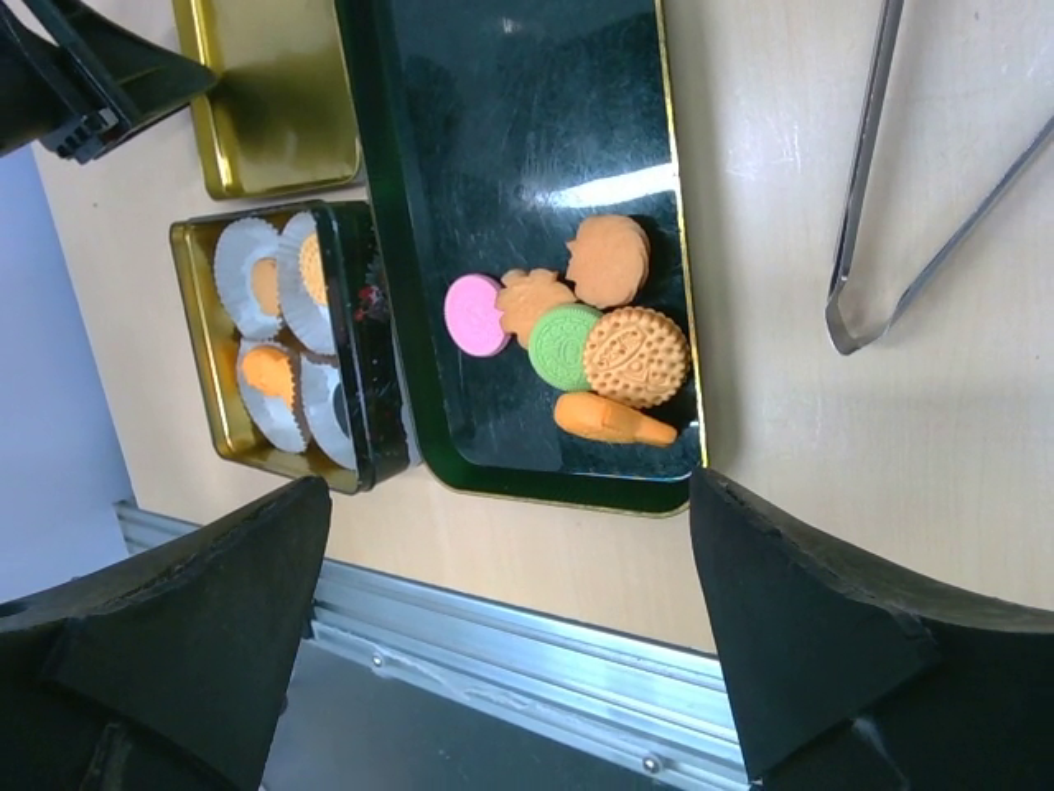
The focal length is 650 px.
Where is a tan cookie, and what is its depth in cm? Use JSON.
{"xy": [634, 358], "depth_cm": 28.8}
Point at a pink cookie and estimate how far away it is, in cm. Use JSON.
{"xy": [473, 320], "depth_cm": 35.2}
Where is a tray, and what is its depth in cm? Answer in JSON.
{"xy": [517, 139], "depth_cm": 31.6}
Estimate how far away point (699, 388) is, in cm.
27.0
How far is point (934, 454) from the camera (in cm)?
24.6
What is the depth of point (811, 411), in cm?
27.0
